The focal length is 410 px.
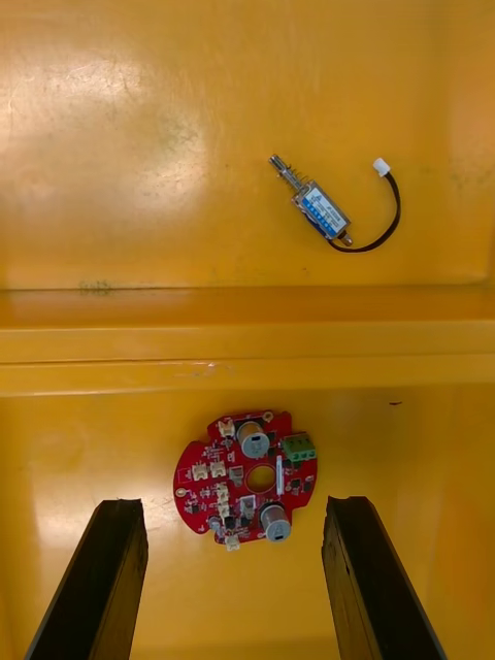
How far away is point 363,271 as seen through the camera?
23.4 centimetres

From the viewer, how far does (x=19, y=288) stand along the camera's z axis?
225 mm

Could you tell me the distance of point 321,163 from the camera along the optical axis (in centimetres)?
21.8

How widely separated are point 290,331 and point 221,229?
0.267 ft

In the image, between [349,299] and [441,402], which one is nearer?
[349,299]

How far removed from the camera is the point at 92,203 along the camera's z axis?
217 mm

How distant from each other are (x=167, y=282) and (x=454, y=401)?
0.194 m

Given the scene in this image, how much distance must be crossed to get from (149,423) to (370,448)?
0.469ft

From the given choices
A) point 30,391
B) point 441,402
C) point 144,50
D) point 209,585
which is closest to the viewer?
point 30,391

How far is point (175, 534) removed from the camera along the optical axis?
10.62 inches

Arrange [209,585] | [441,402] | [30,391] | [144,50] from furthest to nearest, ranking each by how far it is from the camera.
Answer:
1. [209,585]
2. [441,402]
3. [144,50]
4. [30,391]

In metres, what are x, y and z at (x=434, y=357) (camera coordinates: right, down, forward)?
(0.087, 0.017, 0.178)

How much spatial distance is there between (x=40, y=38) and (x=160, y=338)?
161 millimetres

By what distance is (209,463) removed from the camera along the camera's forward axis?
0.243m

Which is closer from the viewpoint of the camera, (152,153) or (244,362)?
(244,362)

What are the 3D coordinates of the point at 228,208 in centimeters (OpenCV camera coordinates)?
(-0.5, -6.1, 22.1)

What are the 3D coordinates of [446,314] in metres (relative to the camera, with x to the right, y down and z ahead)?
(0.095, -0.003, 0.184)

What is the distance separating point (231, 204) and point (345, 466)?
181 mm

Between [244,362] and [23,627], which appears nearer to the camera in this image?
[244,362]

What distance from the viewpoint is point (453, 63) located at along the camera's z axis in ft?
0.686

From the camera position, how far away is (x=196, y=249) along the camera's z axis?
0.740ft

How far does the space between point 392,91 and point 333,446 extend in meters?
0.208

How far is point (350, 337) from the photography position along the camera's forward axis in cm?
17.4
